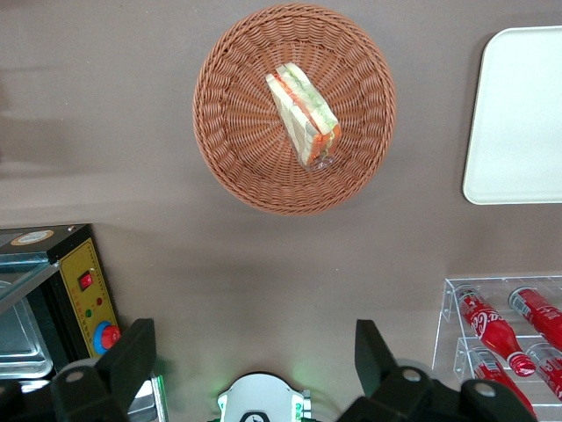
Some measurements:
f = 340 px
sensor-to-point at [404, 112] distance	536 mm
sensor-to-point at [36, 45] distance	518 mm
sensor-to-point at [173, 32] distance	506 mm
